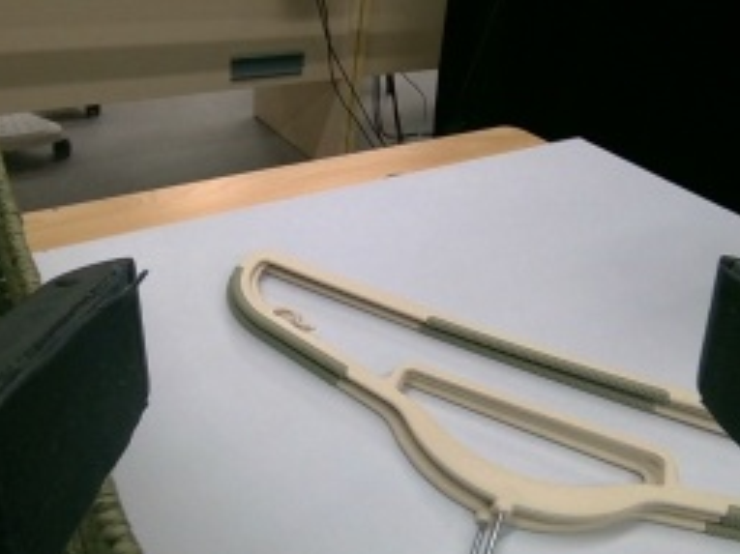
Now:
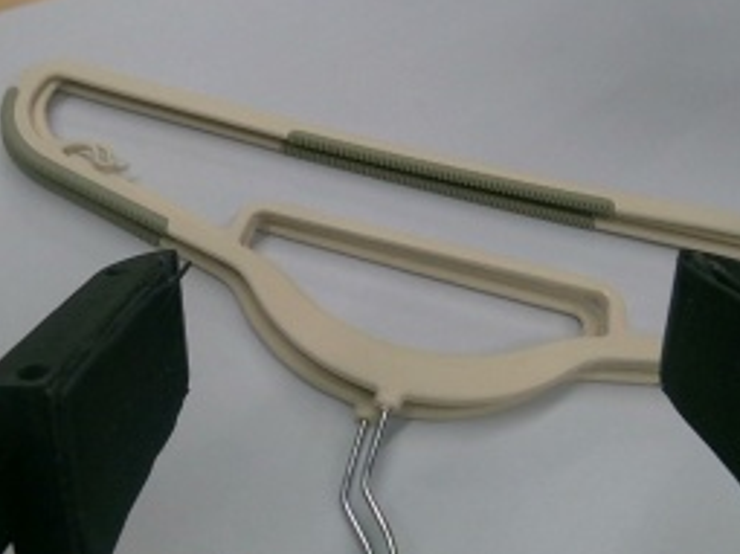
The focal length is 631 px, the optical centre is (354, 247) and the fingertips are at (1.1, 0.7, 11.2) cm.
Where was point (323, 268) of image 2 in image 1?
[451, 415]
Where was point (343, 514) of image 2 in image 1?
out of view
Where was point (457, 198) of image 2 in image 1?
[549, 378]
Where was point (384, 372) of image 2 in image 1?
[500, 487]
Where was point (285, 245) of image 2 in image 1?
[424, 396]
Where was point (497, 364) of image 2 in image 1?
[581, 495]
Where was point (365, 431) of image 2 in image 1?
[484, 529]
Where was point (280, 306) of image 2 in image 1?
[423, 431]
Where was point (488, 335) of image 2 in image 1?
[575, 475]
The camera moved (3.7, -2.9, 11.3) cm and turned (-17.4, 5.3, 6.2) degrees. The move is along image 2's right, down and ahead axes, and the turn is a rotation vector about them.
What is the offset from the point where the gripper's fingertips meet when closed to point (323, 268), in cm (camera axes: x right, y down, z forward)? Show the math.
In image 1: (451, 415)
Lens distortion: small
Corrected for the turn = (451, 415) rotated by (17.4, -5.3, -6.2) degrees = (396, 211)
Disparity in x = 396 - 323 = 73 px
Pixels from centre = 396 - 354 = 42 px
Depth = (focal length × move right - pixels from centre × move ahead) / disparity = (631 × 3.7 - 42 × 11.3) / 73 = (2334.7 - 474.6) / 73 = 1860.1 / 73 = 25.5 cm
Right of the camera = (x - centre x) × depth / focal length = (323 - 354) × 25.5 / 631 = -1.3 cm
Down from the camera = (y - centre y) × depth / focal length = (268 - 247) × 25.5 / 631 = 0.8 cm
Offset = (right, down, depth) - fingertips = (-1.3, 0.8, 25.5) - (1.1, 0.7, 11.2) = (-2.4, 0.1, 14.3) cm
Is that point where the fingertips would close? no
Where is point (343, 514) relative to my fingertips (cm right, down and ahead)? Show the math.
In image 1: out of view, so can't triangulate
Estimated depth ≈ 19.1 cm
Right of the camera = (x - centre x) × depth / focal length = (343 - 354) × 19.1 / 631 = -0.3 cm
Down from the camera = (y - centre y) × depth / focal length = (514 - 247) × 19.1 / 631 = 8.1 cm
Offset = (right, down, depth) - fingertips = (-0.3, 8.1, 19.1) - (1.1, 0.7, 11.2) = (-1.4, 7.4, 7.9) cm
Is that point where the fingertips would close? no
